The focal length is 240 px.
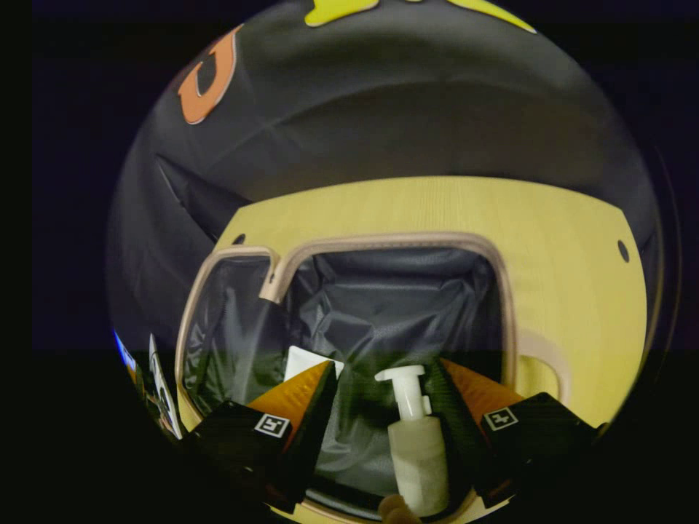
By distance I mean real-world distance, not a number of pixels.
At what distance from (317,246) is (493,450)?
24.9 cm

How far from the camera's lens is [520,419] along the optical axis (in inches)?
1.90

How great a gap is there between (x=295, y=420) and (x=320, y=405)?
0.020 meters

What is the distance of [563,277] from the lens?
192mm

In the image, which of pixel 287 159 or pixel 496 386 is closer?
pixel 496 386

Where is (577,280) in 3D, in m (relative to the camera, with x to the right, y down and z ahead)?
(0.262, 0.016, 0.183)

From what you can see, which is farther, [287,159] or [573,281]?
[287,159]

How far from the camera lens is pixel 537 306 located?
0.189 m

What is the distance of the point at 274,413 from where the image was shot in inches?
2.99

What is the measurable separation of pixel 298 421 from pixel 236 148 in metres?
0.461

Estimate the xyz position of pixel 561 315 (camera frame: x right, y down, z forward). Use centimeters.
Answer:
(22.2, 5.8, 17.2)

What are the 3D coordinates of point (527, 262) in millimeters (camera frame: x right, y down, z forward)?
(201, -5, 219)

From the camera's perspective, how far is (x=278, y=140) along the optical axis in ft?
1.175

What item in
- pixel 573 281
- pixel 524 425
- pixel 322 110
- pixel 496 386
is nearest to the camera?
pixel 524 425

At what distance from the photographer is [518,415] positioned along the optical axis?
51mm

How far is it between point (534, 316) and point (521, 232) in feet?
0.409

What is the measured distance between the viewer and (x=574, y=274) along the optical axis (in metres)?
0.188

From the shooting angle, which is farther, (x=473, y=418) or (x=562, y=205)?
(x=562, y=205)

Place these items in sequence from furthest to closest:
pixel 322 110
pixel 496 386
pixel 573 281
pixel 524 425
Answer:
1. pixel 322 110
2. pixel 573 281
3. pixel 496 386
4. pixel 524 425

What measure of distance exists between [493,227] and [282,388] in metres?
0.293

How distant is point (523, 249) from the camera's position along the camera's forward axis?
0.229 metres

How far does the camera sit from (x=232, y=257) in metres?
0.337
